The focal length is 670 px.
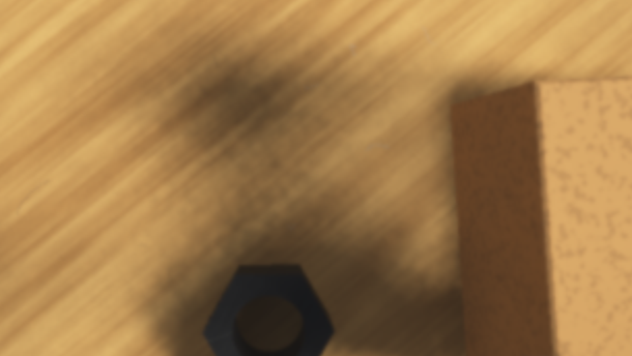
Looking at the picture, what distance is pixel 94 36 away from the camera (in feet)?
0.66

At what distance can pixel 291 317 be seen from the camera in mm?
208

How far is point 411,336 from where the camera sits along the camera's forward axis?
21.0 cm

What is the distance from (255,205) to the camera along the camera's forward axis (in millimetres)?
206

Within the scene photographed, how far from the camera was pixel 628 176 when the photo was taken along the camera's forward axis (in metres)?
0.14

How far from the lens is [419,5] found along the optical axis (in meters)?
0.21
